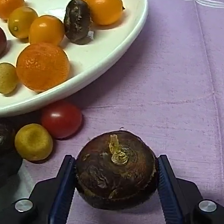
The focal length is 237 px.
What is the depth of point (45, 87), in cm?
17.7
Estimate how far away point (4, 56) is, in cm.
24.4
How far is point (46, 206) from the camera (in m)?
0.079
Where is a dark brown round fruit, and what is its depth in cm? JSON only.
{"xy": [116, 175], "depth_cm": 10.4}
